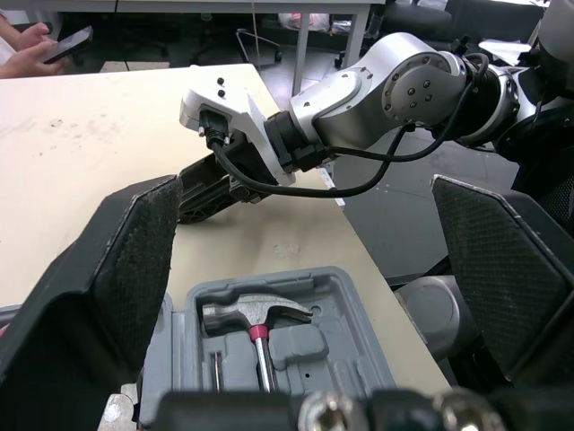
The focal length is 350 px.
Prompt: I want to know how far point column 541, row 322 is from point column 447, row 215.
a. 37 mm
b. 20 mm
Response: a

Prompt: Which one's further back, point column 434, row 107 or point column 541, row 322?
a. point column 541, row 322
b. point column 434, row 107
Response: b

Prompt: Find the distance between point column 165, row 217 and the camera.
a. 43 mm
b. 21 mm
c. 177 mm
d. 87 mm
Response: d

Prompt: So how far away from us is point column 555, row 24 in this picture?
a. 264 mm
b. 35 mm
c. 135 mm
d. 69 mm
Response: a

Prompt: Is point column 93, row 372 more distant from the camera than 35 mm?
a. No
b. Yes
Response: b

Prompt: closest to cam between point column 447, row 215 and point column 408, row 364?
a. point column 447, row 215
b. point column 408, row 364
Response: a

